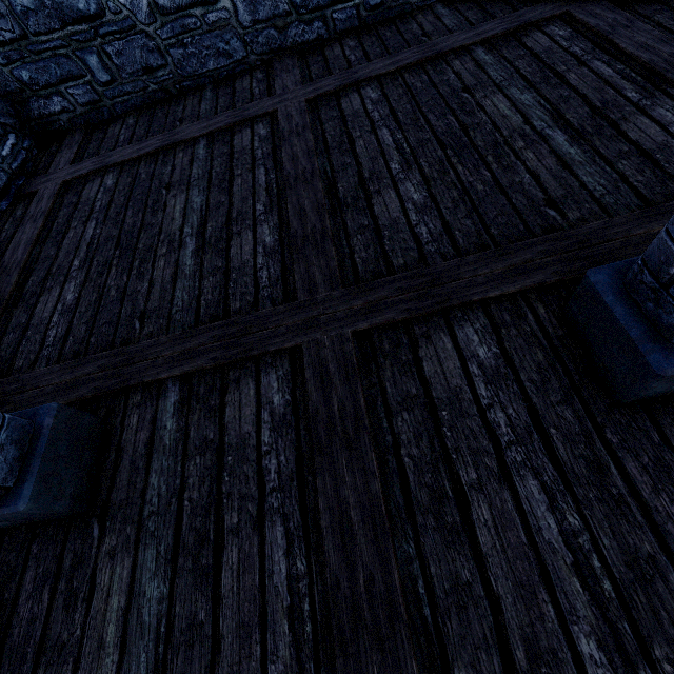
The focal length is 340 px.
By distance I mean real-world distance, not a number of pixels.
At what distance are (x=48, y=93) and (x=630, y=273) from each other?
21.1 ft

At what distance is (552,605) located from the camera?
129 centimetres

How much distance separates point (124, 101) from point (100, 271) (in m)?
3.13

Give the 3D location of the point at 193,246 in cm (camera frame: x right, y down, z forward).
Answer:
(-122, -76, 285)

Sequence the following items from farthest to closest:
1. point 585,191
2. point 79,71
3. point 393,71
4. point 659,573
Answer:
point 79,71 → point 393,71 → point 585,191 → point 659,573

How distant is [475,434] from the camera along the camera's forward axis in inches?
64.5

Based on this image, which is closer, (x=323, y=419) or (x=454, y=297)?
(x=323, y=419)

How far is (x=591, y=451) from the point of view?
150cm

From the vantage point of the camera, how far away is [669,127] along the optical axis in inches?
91.0

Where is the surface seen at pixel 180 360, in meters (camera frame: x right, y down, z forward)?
(-1.04, 0.16, 2.24)

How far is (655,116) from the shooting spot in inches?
94.1

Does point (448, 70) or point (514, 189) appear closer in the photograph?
point (514, 189)

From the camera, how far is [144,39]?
405 cm

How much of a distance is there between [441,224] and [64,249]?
3.52 meters

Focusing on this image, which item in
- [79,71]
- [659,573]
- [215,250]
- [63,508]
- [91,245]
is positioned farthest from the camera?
[79,71]

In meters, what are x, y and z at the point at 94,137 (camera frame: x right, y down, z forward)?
(-3.22, -2.64, 4.46)

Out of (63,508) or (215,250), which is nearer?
(63,508)

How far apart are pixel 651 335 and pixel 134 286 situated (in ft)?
10.7

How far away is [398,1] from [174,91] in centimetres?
307

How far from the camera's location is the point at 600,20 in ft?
10.1

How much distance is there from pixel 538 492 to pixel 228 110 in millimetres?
4704

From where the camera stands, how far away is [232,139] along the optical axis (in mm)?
3623

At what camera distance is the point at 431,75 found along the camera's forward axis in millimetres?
3332
